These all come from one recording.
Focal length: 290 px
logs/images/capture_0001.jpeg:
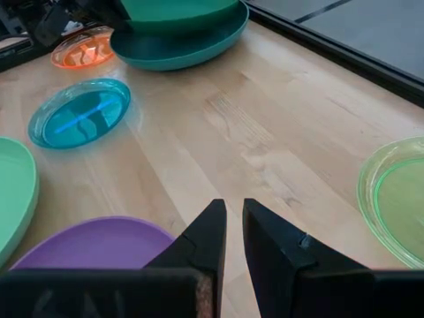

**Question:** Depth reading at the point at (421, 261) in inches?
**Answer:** 8.7 in.

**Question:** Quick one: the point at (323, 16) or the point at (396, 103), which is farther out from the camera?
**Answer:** The point at (323, 16).

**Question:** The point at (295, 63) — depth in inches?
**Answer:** 16.6 in.

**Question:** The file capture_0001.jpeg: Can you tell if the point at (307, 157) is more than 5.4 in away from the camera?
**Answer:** Yep.

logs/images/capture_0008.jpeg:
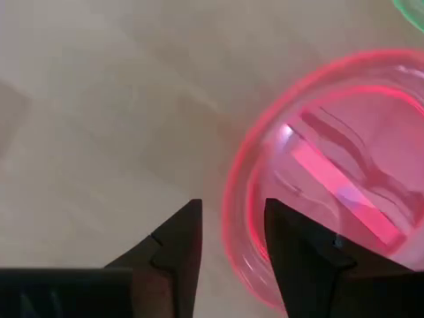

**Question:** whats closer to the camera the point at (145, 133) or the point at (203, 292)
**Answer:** The point at (145, 133).

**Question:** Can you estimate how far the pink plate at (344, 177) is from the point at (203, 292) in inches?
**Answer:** 4.0 in.

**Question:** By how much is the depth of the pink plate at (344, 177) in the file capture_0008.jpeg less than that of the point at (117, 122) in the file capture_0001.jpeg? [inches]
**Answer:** 9.3 in.

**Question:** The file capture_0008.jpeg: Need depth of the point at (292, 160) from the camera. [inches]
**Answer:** 5.7 in.

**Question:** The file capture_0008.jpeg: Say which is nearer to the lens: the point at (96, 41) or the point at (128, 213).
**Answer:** The point at (96, 41).

